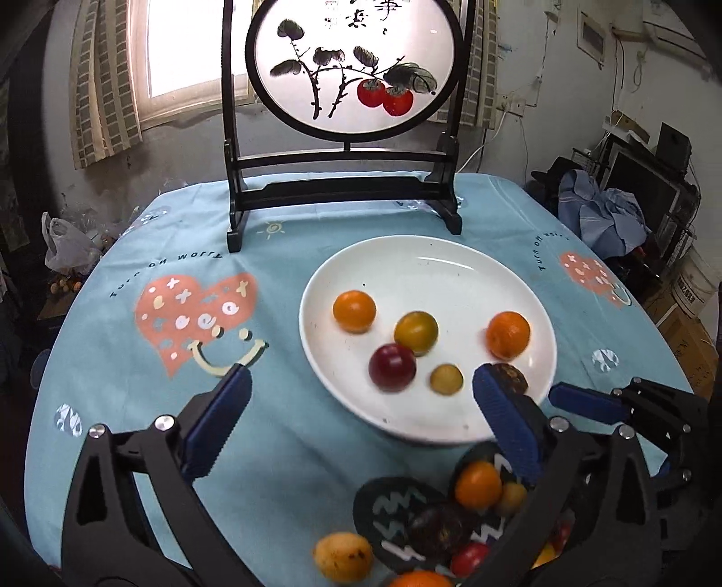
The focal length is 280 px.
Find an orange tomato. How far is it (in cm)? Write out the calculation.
Position in the image: (354, 310)
Opposite edges: (333, 304), (374, 318)
Span in the image = √((374 − 333)² + (318 − 304)²) = 43 px
True span ≈ 3.9 cm
Distance = focal length × true span / span in the image = 280 × 3.9 / 43 = 25.4 cm
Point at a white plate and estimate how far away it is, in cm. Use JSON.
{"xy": [451, 267], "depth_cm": 33.6}
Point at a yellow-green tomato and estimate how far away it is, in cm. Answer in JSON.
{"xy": [416, 333], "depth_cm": 22.2}
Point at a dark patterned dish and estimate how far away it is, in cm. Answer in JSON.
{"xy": [397, 506], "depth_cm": 14.8}
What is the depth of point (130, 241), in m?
0.342
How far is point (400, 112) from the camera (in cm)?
33.2
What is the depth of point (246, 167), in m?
0.350
